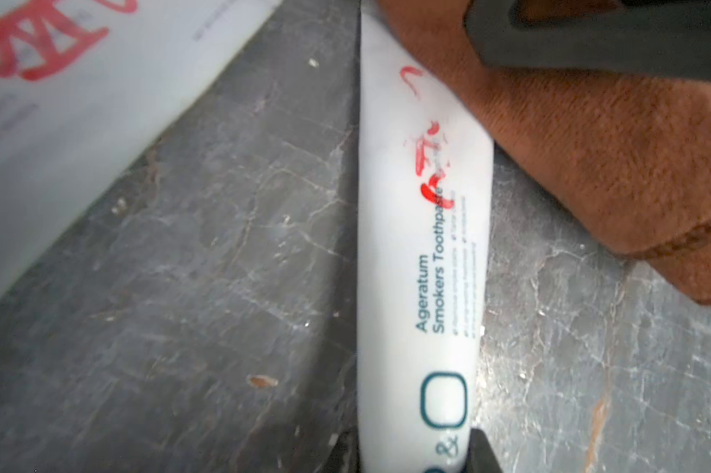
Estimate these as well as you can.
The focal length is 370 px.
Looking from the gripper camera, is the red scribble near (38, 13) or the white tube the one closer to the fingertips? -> The white tube.
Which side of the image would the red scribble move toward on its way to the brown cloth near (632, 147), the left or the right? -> Right.
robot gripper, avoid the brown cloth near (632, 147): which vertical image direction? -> Down.
